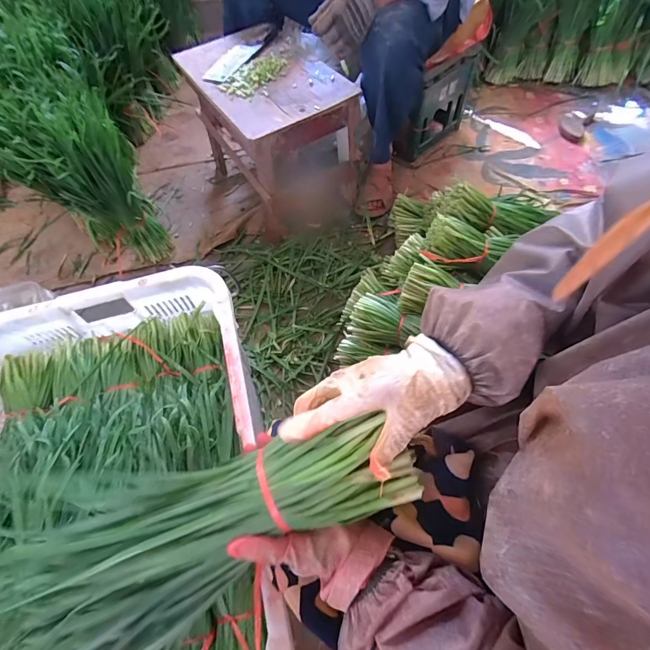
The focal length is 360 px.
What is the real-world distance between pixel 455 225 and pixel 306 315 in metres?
0.444

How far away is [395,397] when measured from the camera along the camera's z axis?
28.1 centimetres

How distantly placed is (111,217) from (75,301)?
0.488 m

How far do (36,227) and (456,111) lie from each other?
158.2cm

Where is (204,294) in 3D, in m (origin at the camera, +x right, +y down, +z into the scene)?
(-0.230, -0.058, 0.686)

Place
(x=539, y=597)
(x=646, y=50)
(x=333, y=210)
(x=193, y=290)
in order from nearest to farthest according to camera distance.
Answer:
(x=539, y=597)
(x=193, y=290)
(x=333, y=210)
(x=646, y=50)

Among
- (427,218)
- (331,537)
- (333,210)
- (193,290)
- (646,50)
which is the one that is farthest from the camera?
(646,50)

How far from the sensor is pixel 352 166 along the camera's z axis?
1.052m

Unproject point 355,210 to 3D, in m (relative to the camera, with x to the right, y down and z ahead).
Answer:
(0.098, -0.359, 1.136)

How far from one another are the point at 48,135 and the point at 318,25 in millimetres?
647

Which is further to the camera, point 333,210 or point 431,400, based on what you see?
point 333,210

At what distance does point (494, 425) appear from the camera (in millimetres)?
359

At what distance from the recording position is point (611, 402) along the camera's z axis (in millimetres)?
146

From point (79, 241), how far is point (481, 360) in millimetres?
1518

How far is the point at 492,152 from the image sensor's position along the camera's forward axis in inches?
49.90

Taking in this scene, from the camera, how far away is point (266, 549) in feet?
1.002

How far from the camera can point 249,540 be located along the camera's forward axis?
11.79 inches

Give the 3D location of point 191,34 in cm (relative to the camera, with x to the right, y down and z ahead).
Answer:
(-67.0, -145.6, 182.2)

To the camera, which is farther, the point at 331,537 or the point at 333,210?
the point at 333,210

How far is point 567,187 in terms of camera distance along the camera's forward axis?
1165mm

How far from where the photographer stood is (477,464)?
13.66 inches

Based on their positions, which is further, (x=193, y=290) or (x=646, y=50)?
(x=646, y=50)

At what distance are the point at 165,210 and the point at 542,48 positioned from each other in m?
1.532
